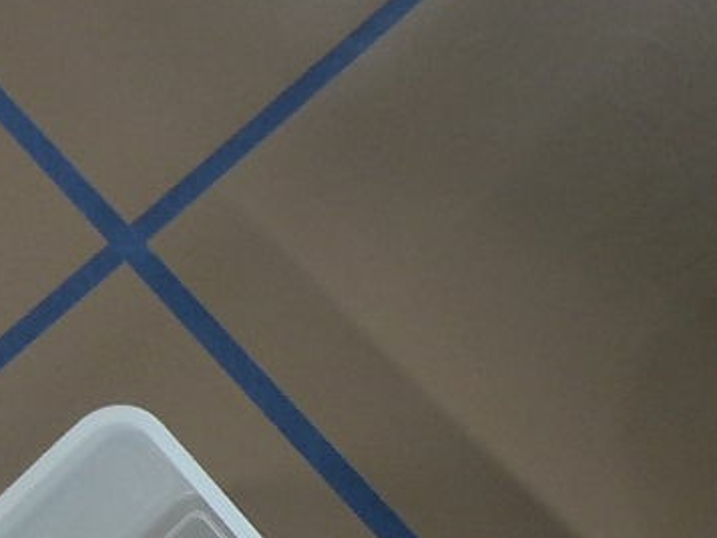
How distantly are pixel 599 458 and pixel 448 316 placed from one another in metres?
0.071

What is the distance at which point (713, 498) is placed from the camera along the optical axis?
1.049 ft

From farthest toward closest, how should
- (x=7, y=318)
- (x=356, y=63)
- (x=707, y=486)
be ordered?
(x=356, y=63)
(x=7, y=318)
(x=707, y=486)

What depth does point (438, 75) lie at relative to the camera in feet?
1.221

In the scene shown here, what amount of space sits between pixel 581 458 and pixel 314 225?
128mm

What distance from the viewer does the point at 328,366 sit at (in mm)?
338

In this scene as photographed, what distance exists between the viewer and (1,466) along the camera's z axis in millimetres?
329

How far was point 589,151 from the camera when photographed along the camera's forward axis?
360 millimetres

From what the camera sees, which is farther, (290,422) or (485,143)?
(485,143)

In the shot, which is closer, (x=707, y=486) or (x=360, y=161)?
(x=707, y=486)

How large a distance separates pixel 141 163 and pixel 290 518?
5.83 inches

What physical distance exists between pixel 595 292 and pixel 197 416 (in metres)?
0.151

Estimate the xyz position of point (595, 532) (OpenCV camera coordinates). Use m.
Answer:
(0.079, 0.089, 0.317)

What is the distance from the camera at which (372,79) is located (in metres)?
0.372

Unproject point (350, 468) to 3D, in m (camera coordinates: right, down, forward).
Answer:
(-0.003, 0.070, 0.326)

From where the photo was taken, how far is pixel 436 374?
33.6 cm

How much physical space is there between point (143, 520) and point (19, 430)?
0.060m

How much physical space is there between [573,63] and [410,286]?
0.371ft

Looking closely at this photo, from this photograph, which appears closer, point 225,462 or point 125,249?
point 225,462

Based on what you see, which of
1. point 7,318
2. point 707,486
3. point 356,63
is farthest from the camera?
point 356,63

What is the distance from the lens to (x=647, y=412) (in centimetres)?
32.9

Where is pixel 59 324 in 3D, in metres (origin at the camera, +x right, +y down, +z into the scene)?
(-0.112, 0.021, 0.345)

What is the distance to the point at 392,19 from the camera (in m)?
0.380
